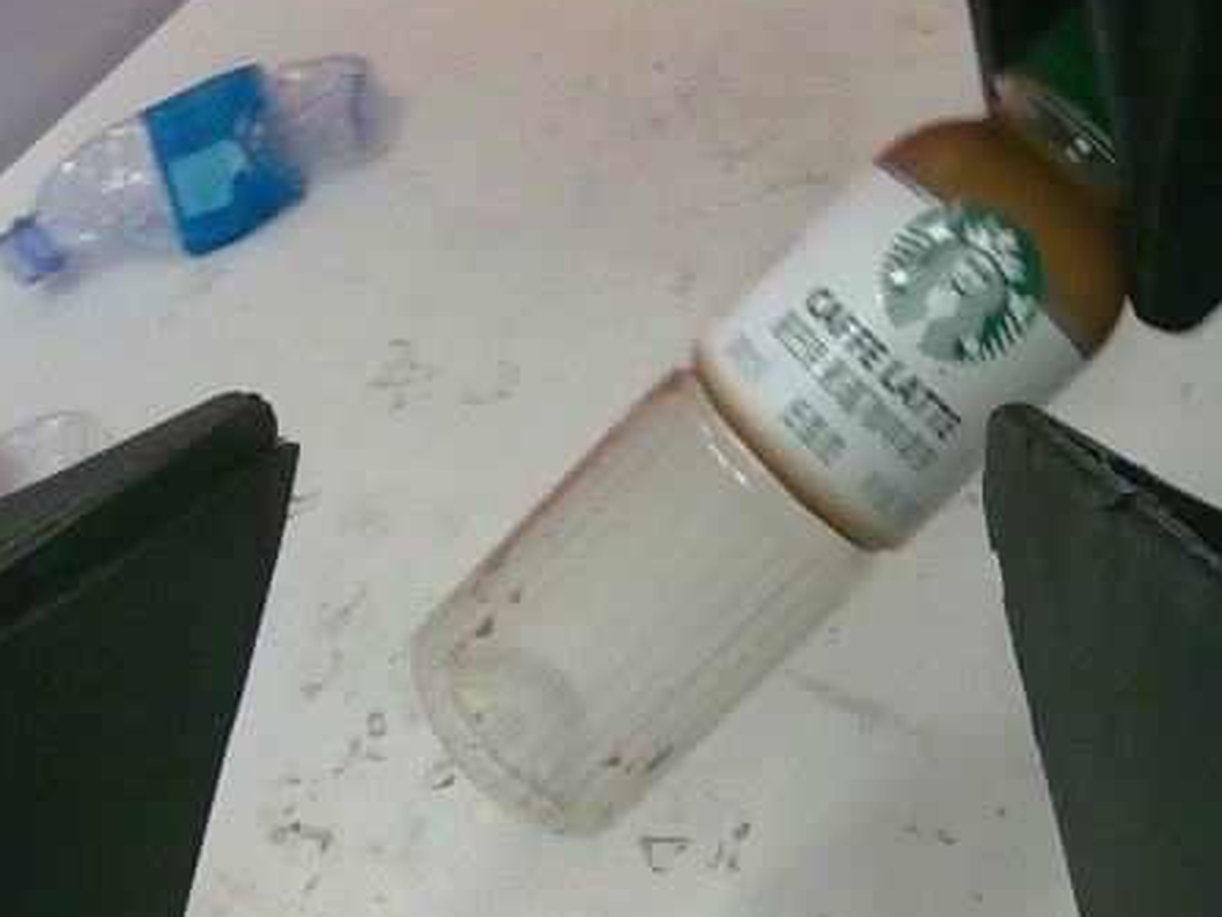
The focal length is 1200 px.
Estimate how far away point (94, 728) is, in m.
0.101
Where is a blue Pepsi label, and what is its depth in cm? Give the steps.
Pixel: (232, 177)
Endpoints: (165, 184), (268, 139)
Size in pixels = sqrt((268 - 165)**2 + (184 - 139)**2) = 112 px
True size ~ 5.8 cm
Depth = focal length * true size / size in pixels = 1200 * 5.8 / 112 = 62.1 cm
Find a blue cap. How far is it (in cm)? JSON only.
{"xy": [28, 257], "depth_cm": 58.8}
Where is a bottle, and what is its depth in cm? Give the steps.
Pixel: (928, 312)
Endpoints: (466, 775), (1075, 165)
Size in pixels = sqrt((1075 - 466)**2 + (775 - 165)**2) = 862 px
True size ~ 14.8 cm
Depth = focal length * true size / size in pixels = 1200 * 14.8 / 862 = 20.6 cm
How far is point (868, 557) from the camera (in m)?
0.203
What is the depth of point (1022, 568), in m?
0.134
